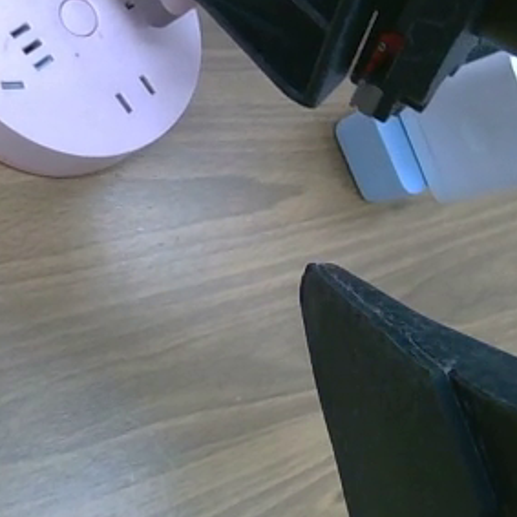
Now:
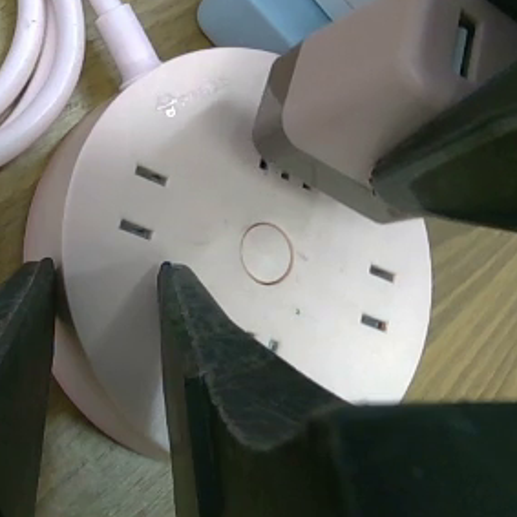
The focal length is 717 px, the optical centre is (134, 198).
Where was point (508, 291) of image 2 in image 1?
hidden
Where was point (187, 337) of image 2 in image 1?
on the gripper
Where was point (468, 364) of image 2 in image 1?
hidden
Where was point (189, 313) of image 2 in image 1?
on the gripper
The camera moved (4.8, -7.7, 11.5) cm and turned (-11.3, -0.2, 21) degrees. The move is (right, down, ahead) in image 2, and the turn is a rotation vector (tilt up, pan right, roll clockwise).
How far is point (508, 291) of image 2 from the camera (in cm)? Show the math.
Match in image 1: hidden, so can't triangulate
Depth by eye ≈ 23.6 cm
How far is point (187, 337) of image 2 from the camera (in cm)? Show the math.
Match in image 1: it moves with the camera, so can't triangulate
Depth by eye ≈ 10.2 cm
